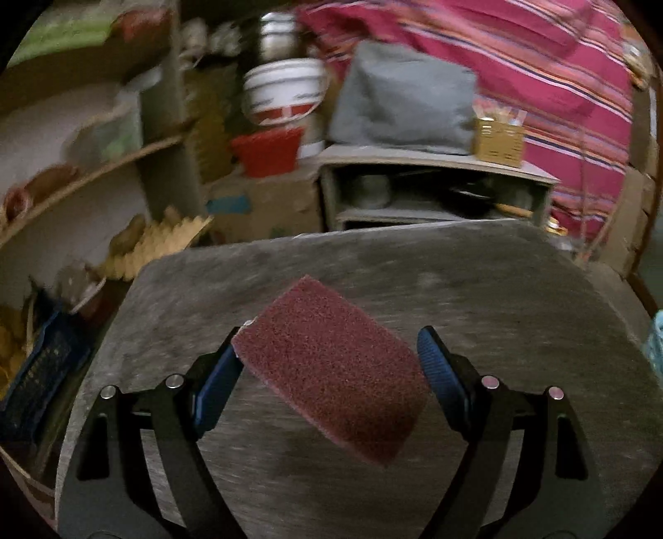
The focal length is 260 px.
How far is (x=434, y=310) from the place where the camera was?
251 millimetres

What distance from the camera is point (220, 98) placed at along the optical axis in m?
0.72

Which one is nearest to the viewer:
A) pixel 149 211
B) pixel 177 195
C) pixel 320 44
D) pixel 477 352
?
pixel 477 352

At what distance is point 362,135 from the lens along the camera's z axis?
2.577ft

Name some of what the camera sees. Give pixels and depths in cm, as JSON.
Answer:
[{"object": "grey cushion", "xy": [406, 99], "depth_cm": 61.0}, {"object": "red bowl", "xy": [267, 151], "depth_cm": 63.7}, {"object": "egg tray", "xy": [162, 245], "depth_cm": 56.9}, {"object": "white bucket", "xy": [286, 91], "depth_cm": 69.6}, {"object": "grey felt-covered table", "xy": [476, 282], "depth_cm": 27.7}]

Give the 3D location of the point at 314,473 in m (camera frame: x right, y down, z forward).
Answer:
(-0.012, 0.145, 0.134)

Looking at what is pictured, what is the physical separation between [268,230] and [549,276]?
0.65 meters

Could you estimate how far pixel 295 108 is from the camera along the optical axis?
28.94 inches

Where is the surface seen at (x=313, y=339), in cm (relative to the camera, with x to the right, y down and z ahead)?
(-0.8, 3.4, 11.2)

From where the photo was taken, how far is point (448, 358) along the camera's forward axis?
0.285 feet

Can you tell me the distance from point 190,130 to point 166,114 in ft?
0.32

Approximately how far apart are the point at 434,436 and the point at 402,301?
0.488 ft

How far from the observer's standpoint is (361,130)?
78.0 centimetres

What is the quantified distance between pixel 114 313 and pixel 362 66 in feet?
3.03

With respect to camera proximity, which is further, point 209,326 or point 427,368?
point 209,326

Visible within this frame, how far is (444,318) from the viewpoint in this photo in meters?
0.24

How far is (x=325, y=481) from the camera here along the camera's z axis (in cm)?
12.9
